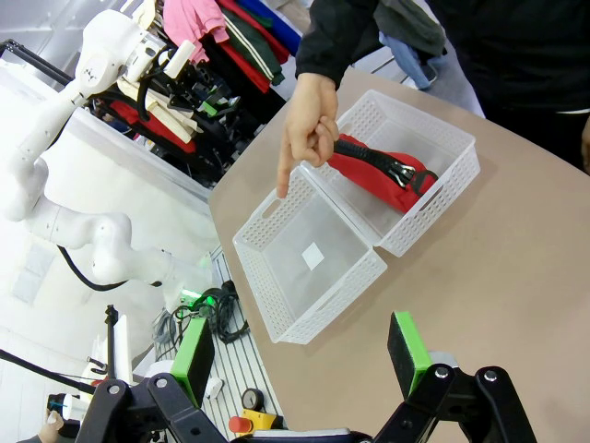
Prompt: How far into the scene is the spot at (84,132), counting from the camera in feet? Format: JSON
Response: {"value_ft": 5.3}

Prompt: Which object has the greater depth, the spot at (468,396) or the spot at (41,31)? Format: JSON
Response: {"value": "spot at (41,31)"}

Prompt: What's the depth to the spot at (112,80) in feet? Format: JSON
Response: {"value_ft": 1.9}

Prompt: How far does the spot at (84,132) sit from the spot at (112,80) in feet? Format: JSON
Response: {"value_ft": 4.5}

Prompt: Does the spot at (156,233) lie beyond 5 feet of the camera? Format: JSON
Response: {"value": true}

